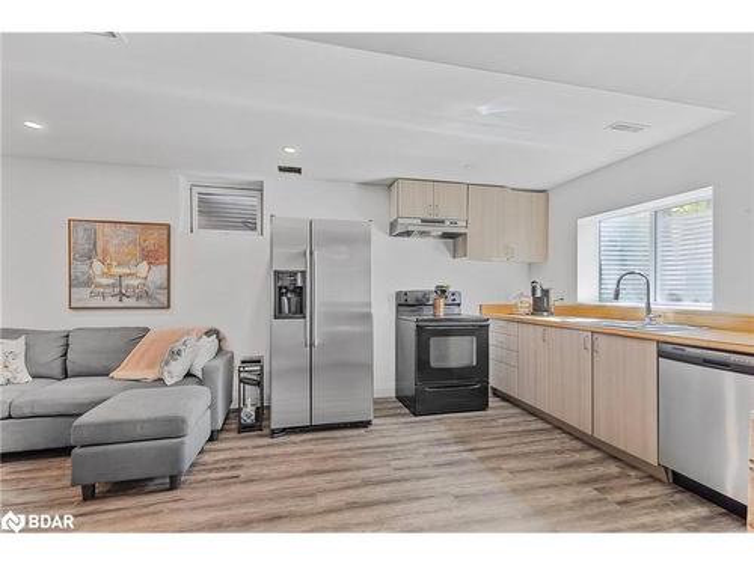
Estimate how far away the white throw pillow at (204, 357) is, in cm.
296.7
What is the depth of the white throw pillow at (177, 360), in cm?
281.1
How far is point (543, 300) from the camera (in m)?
3.943
